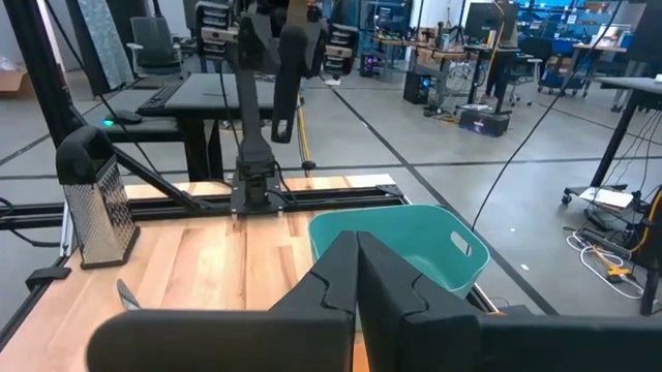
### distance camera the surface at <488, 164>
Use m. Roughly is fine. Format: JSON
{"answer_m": 3.33}

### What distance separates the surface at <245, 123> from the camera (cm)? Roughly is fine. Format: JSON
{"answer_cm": 74}

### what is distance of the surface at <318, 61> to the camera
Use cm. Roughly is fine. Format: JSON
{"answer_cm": 38}

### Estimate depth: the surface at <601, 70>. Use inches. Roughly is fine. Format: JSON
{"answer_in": 227}

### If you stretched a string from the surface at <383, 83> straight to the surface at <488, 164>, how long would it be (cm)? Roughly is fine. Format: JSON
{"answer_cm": 386}

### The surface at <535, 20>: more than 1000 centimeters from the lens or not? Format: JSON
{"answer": false}

